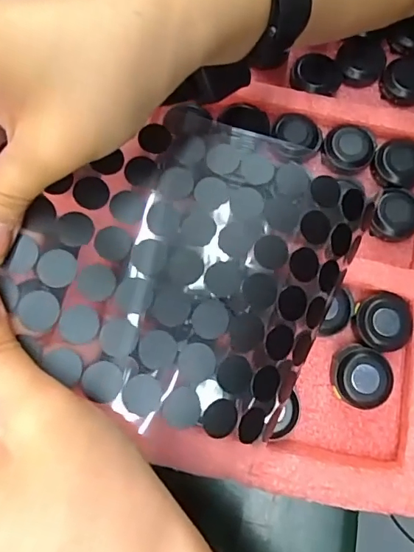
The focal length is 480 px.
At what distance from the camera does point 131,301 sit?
7.04 inches

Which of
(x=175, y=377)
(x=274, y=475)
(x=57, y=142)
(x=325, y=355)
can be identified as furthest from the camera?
(x=325, y=355)

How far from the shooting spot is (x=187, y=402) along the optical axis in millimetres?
174

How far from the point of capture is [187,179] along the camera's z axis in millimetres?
189

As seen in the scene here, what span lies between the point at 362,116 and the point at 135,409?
0.680 ft

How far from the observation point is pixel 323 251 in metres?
0.192

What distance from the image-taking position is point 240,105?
273 mm

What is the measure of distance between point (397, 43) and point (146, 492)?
0.938 feet

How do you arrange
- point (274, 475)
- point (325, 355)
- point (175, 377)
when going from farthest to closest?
point (325, 355) > point (274, 475) > point (175, 377)

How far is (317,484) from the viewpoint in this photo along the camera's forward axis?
231 millimetres

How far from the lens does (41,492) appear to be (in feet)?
0.434

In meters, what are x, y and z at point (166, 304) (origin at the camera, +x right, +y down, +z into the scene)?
(-0.015, 0.010, 0.179)

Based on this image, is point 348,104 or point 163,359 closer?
point 163,359

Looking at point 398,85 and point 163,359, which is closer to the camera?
point 163,359

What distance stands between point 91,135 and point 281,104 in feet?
0.534

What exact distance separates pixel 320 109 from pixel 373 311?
0.393 ft

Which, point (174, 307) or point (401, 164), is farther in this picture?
point (401, 164)

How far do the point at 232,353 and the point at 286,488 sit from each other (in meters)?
0.089

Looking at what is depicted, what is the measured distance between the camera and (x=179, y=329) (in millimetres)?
178

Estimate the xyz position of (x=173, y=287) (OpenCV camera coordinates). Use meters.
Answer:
(-0.012, 0.004, 0.181)

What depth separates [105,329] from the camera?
176mm

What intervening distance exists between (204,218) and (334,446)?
0.141 meters

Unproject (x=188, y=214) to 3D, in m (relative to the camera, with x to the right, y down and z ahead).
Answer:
(-0.007, -0.025, 0.186)
